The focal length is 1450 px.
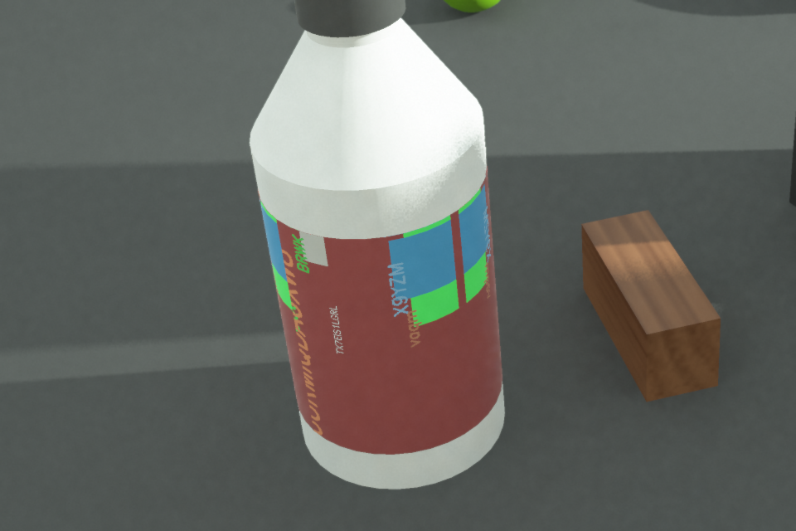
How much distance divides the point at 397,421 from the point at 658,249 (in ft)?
0.39

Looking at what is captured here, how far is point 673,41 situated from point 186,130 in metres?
0.23

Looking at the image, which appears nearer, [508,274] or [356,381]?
[356,381]

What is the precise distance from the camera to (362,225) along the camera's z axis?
39.7cm

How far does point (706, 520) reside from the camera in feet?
1.42

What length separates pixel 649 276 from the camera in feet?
1.59

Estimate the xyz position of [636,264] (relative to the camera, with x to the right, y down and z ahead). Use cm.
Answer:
(8.1, 0.0, 49.2)

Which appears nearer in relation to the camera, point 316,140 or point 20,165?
point 316,140

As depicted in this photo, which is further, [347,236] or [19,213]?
[19,213]

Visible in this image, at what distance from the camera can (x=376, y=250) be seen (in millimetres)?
402

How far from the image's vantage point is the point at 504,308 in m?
0.53

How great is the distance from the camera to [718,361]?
475mm

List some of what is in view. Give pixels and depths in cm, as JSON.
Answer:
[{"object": "bottle", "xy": [381, 248], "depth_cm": 40.2}]

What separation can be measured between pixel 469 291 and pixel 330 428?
6.5 centimetres

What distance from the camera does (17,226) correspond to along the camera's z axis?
603 mm

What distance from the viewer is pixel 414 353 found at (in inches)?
16.74

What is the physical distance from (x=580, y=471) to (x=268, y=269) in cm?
16.3

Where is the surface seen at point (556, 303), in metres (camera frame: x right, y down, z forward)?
(0.058, 0.014, 0.525)
